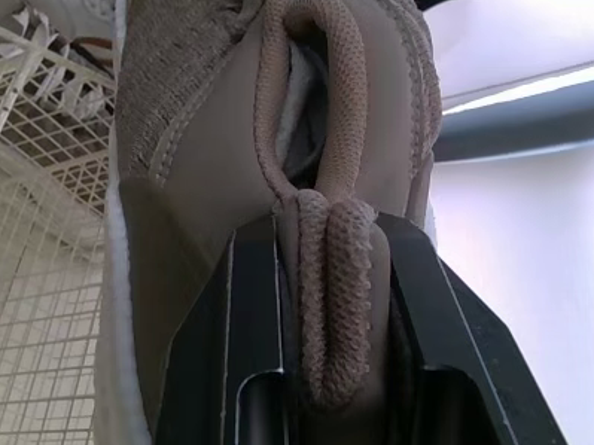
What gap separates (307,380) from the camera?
6.8 centimetres

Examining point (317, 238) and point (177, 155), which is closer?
point (317, 238)

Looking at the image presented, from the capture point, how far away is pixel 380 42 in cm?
10.9

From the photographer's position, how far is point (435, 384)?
6.4 centimetres

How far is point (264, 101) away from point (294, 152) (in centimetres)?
1.1

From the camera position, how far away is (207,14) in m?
0.14

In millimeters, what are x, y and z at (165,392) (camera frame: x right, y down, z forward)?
(-14, 18, 62)

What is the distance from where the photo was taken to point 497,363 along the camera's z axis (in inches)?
2.52

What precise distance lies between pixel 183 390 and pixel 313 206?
3.2 centimetres

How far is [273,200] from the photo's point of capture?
95 millimetres

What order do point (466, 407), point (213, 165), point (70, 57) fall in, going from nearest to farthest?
point (466, 407) → point (213, 165) → point (70, 57)

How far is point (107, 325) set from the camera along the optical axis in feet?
0.34

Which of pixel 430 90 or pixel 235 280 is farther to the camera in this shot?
pixel 430 90

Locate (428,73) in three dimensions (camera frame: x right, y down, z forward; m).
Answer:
(0.027, -0.031, 0.122)

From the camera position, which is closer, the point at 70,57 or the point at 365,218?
the point at 365,218

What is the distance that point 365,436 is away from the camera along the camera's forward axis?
2.75 inches

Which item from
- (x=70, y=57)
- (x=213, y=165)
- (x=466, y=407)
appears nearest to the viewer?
(x=466, y=407)

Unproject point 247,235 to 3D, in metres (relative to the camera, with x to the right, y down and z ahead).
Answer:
(-0.007, 0.002, 0.081)

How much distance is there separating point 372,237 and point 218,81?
0.06m

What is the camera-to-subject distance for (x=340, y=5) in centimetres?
10.7

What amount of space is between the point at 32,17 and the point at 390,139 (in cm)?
36.3

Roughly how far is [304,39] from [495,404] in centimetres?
7.7

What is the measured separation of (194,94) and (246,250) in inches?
2.13
